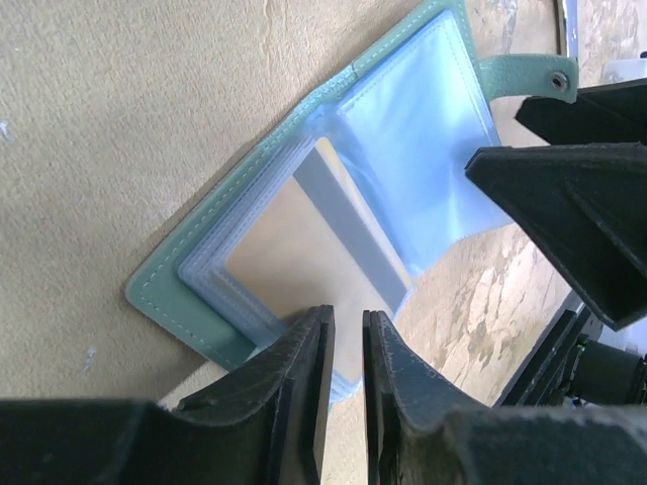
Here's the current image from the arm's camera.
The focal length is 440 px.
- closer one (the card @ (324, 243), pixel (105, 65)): pixel (105, 65)
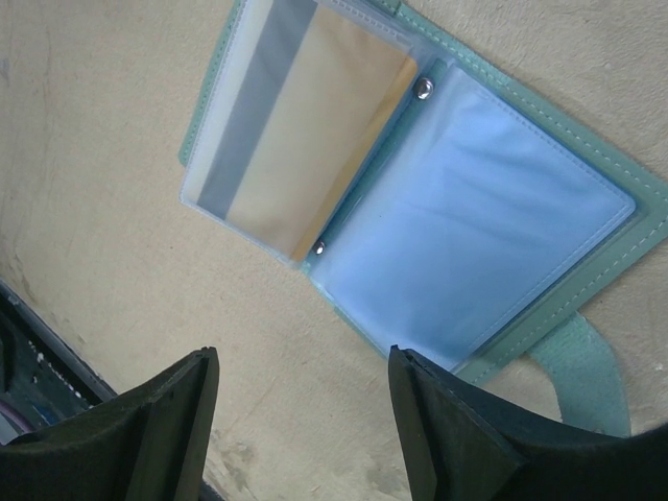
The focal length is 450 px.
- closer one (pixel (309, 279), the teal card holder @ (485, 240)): the teal card holder @ (485, 240)
